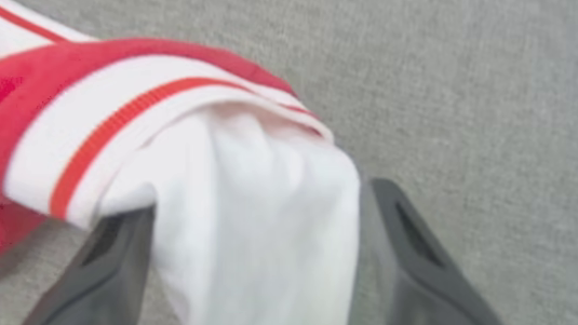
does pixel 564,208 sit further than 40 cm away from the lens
no
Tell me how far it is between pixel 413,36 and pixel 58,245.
14.8 cm
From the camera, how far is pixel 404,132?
19.1 cm
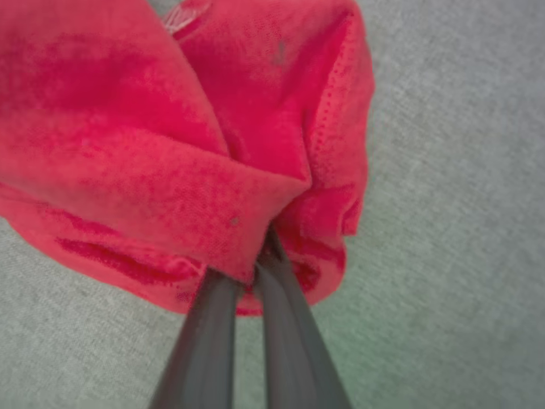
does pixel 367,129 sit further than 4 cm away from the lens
yes
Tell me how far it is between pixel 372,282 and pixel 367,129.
5.4 cm
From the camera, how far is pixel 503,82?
10.9 cm
